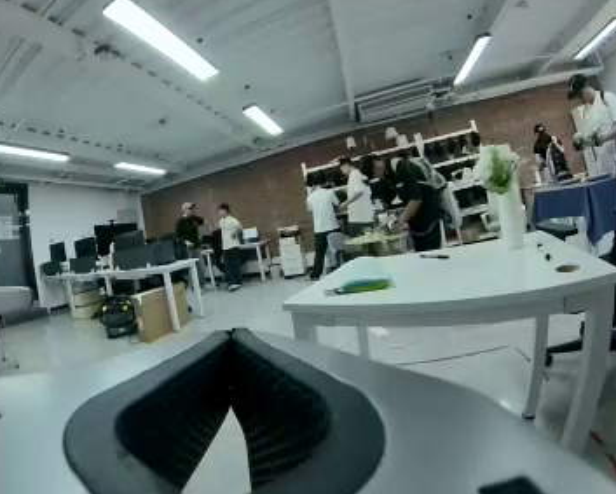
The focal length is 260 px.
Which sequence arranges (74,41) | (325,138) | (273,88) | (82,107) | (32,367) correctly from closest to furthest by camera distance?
1. (74,41)
2. (32,367)
3. (82,107)
4. (273,88)
5. (325,138)

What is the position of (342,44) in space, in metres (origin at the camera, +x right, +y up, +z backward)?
(0.491, 2.093, -2.382)

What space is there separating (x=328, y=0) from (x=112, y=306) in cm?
382.5

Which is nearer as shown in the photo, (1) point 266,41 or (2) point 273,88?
(1) point 266,41

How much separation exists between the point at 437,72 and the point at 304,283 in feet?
13.530

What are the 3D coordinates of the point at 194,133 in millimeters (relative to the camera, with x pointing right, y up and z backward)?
(-1920, 1978, -4025)

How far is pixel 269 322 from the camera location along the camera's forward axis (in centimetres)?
284.5

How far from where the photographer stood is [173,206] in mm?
5807

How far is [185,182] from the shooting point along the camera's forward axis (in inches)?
221.26

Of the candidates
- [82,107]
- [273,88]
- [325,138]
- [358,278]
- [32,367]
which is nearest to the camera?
[358,278]

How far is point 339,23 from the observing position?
2018mm

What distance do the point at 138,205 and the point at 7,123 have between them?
13.321 ft

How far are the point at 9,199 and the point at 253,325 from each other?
4.976 metres

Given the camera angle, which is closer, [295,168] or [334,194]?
[334,194]

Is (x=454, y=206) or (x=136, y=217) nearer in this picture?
(x=454, y=206)

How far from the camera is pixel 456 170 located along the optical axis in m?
4.236

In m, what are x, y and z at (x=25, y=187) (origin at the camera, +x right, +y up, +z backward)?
(-5.244, 0.935, -3.078)

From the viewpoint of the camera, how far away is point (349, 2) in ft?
6.399

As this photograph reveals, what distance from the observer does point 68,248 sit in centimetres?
397.9

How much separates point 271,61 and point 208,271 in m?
4.126

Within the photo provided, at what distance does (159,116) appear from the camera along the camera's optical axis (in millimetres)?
3053

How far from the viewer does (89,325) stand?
9.516 feet

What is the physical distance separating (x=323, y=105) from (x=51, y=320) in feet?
19.639
